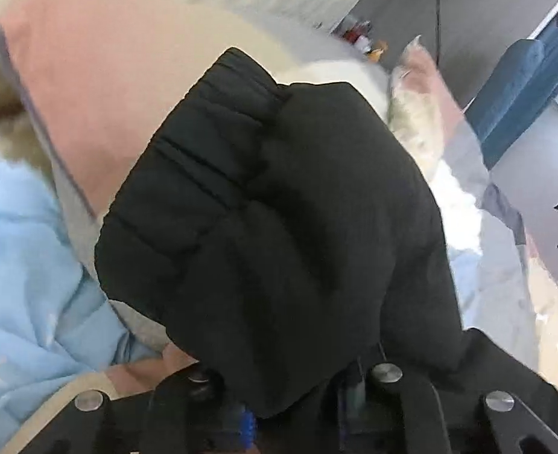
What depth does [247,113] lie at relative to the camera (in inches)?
3.82

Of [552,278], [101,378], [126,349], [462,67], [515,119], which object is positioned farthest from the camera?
[515,119]

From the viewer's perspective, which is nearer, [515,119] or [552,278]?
[552,278]

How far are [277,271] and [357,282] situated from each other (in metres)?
0.02

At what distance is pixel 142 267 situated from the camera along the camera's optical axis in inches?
3.68

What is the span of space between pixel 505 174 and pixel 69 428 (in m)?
2.33

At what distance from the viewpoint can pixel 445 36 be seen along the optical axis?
1008mm

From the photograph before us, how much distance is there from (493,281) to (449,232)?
10.3 centimetres

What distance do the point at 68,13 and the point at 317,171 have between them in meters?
0.21

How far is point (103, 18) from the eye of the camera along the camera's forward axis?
0.20m

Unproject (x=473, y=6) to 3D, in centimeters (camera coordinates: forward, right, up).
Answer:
(91.7, 61.9, 70.0)

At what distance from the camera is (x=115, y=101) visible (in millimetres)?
192

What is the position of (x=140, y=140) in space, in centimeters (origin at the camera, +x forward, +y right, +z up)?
(19.4, -7.8, 4.7)

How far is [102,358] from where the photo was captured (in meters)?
0.17

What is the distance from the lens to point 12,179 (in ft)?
0.63

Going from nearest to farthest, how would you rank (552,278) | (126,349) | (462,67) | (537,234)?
(126,349)
(552,278)
(462,67)
(537,234)

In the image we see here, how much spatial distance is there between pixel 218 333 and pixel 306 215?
37 mm

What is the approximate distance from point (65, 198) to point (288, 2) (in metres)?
0.46

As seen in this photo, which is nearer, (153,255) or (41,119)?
(153,255)

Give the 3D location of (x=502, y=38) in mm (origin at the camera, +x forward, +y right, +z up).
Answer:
(920, 713, 596)

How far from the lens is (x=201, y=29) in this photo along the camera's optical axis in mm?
245

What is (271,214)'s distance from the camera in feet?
0.31

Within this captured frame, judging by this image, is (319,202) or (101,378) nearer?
(319,202)
